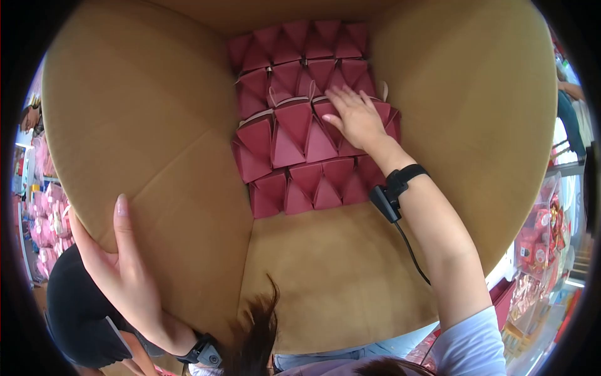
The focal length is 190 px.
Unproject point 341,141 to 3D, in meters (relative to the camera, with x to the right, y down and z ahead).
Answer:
(0.082, -0.113, 0.435)

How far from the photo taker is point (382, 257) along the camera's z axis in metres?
0.358

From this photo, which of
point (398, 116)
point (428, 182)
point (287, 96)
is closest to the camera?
point (428, 182)

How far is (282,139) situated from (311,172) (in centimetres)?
10.6

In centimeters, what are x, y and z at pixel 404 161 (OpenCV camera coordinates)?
(14.7, -4.2, 26.0)

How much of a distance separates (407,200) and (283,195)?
32.4 centimetres

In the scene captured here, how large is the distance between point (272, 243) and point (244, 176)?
0.176 metres

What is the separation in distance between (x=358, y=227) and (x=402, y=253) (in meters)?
0.133

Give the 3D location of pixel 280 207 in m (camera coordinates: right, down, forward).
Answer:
(-0.071, 0.049, 0.518)

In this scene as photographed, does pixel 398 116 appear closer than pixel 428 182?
No

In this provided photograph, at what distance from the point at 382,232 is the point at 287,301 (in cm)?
25.8

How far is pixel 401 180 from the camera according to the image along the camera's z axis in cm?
25.1

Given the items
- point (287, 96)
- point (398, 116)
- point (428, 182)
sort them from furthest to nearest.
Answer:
1. point (287, 96)
2. point (398, 116)
3. point (428, 182)

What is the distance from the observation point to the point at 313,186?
49.5 centimetres

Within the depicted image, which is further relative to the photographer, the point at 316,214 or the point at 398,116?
the point at 316,214

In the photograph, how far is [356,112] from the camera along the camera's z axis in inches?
12.99

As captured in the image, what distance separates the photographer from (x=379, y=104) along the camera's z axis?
1.295 ft

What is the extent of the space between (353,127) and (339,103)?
0.218 feet

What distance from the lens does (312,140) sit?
0.435 metres

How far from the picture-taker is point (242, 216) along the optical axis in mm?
440

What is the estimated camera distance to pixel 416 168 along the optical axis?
25.4 cm

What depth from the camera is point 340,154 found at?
1.460 ft
